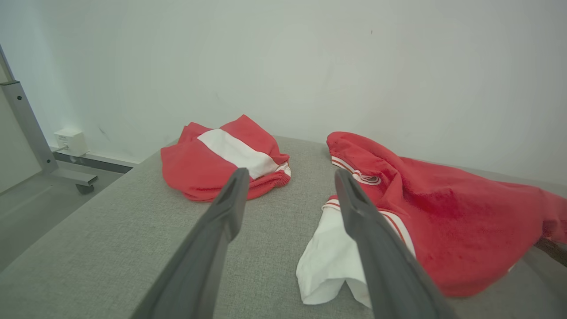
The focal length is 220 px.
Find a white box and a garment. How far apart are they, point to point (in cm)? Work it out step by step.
White box: at (69, 136), depth ≈ 78.8 cm
Garment: at (211, 152), depth ≈ 32.2 cm
Difference across the image ≈ 72.7 cm
Depth difference = 78.8 - 32.2 = 46.6 cm
Total distance = √(difference across the image² + depth difference²) = √(72.7² + 46.6²) = 86.4 cm
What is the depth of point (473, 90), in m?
0.554
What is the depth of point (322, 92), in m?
0.615
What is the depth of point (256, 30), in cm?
56.9
